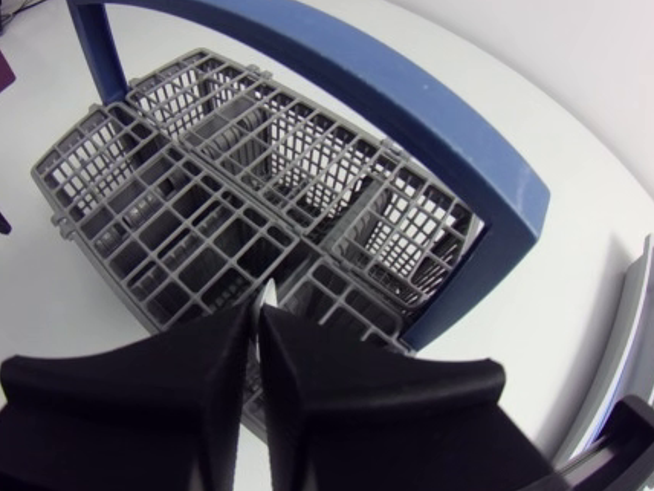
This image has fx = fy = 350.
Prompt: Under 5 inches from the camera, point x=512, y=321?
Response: nope

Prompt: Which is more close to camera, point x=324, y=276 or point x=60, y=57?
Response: point x=324, y=276

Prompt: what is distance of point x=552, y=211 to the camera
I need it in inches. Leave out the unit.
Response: 13.5

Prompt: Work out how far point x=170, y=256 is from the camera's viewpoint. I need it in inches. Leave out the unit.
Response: 5.5

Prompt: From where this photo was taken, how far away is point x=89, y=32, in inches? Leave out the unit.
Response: 4.9

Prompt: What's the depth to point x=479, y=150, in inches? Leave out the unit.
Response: 2.5

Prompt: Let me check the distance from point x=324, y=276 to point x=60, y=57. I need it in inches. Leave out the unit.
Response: 22.2

